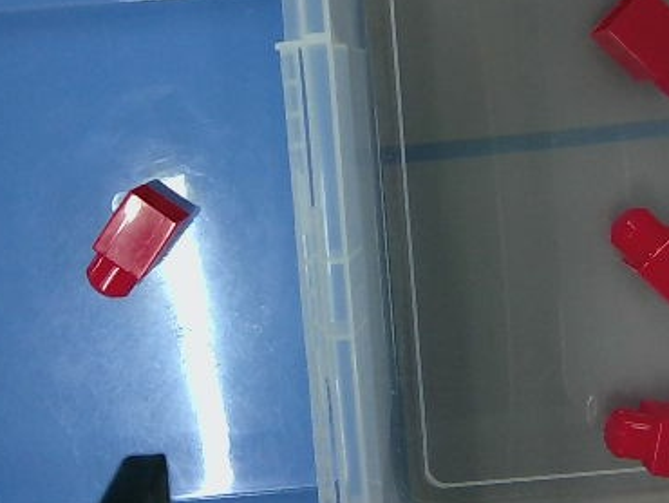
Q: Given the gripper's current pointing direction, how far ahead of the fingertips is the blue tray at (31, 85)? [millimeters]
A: 308 millimeters
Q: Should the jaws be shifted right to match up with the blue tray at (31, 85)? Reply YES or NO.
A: NO
